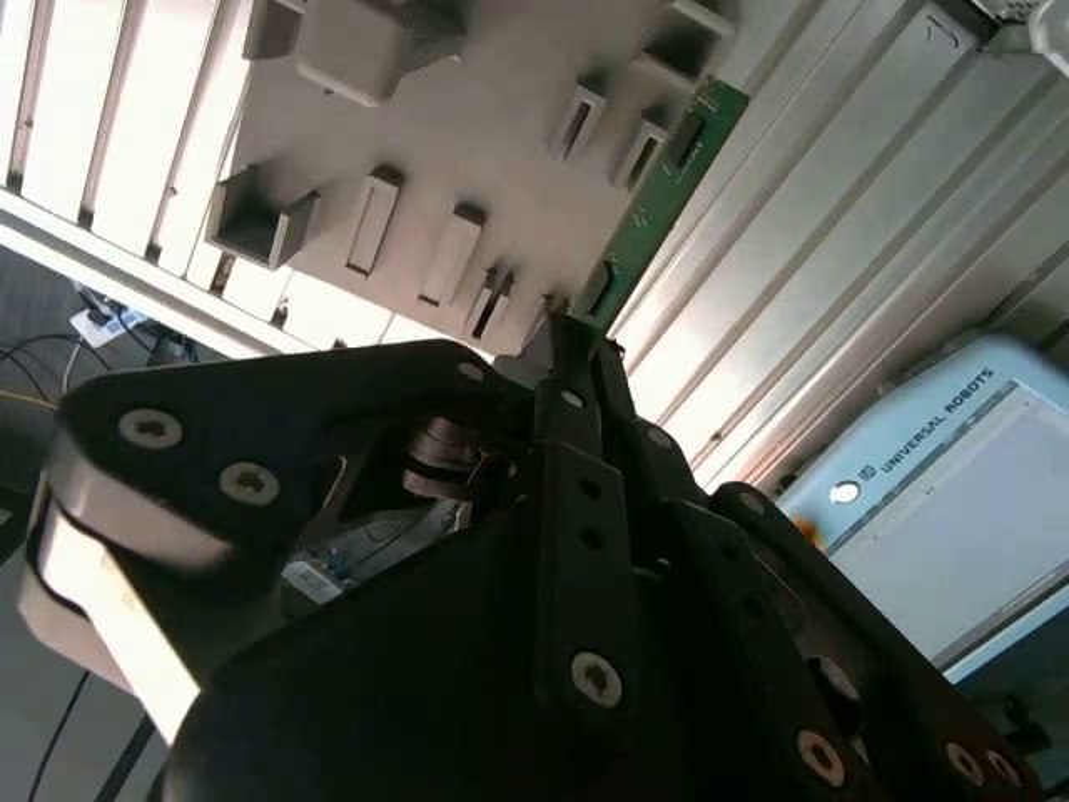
### what is distance of the grey fixture plate at (453, 117) to the camera
(in mm)
332 mm

### Find the ram. Give the pixel, then the depth in mm.
(668, 186), 159 mm

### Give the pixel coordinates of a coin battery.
no coin battery visible

